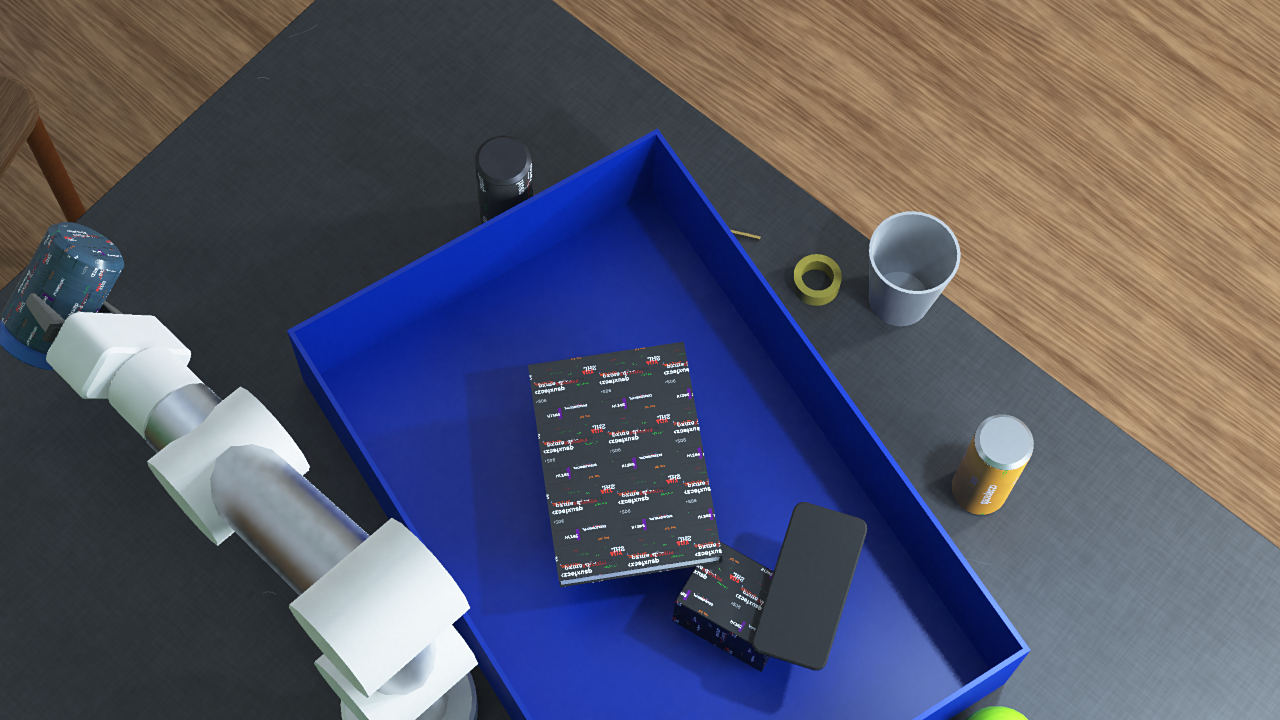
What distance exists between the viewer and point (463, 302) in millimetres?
2040

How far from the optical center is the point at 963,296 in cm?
299.4

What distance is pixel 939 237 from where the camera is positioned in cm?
198.8

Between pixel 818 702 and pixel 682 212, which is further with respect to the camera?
pixel 682 212

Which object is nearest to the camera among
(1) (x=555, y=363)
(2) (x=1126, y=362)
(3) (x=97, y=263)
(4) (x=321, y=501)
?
(4) (x=321, y=501)

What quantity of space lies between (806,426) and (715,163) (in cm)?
29.7

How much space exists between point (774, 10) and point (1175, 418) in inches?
33.77

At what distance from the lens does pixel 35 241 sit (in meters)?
2.99

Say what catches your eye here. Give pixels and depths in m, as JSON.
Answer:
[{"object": "can", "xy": [992, 464], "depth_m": 1.851}, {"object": "jar", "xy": [62, 283], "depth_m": 1.820}]

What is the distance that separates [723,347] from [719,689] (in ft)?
1.11

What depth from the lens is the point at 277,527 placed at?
163.0 cm

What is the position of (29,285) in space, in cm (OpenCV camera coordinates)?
(-53.6, -6.5, 183.1)

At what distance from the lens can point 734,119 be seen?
309.6cm

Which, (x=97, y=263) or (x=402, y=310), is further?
(x=402, y=310)

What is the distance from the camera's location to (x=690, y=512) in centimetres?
187.5

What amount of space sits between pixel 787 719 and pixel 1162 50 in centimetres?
163.9

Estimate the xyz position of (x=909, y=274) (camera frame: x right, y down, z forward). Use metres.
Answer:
(0.267, -0.085, 2.062)

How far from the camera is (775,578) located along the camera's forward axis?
1.85 meters
